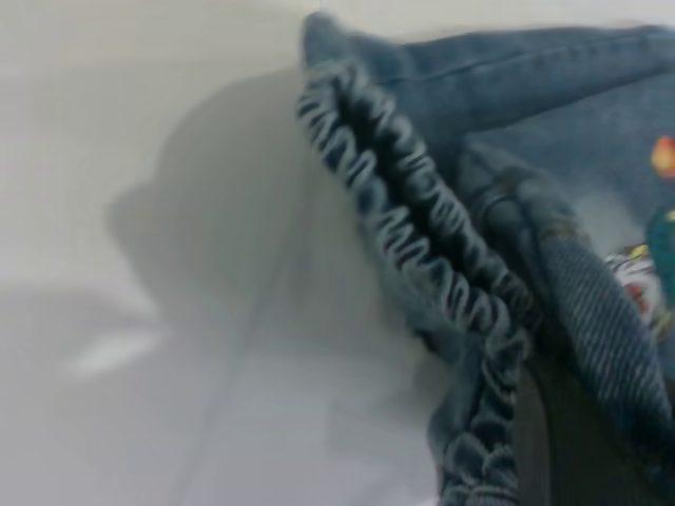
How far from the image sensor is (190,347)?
11.78 inches

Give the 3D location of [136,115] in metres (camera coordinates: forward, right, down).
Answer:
(0.306, -0.098, -0.068)

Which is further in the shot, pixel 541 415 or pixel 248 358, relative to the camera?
pixel 248 358

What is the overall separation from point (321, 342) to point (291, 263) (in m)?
0.043

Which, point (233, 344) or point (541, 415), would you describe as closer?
point (541, 415)

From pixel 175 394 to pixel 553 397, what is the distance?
220 mm

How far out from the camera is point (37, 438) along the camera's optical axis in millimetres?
268

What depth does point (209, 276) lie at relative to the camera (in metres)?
0.308

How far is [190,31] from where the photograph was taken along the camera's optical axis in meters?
0.324

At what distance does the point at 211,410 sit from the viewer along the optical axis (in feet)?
0.979

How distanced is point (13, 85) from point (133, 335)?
12.1 cm

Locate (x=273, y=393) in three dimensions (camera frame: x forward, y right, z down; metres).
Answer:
(0.311, -0.034, 0.064)

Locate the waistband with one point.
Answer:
(422,253)

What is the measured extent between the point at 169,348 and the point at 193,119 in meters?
0.112

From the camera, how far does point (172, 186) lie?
308 millimetres

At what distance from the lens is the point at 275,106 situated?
13.27 inches

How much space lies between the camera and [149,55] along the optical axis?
1.026 ft
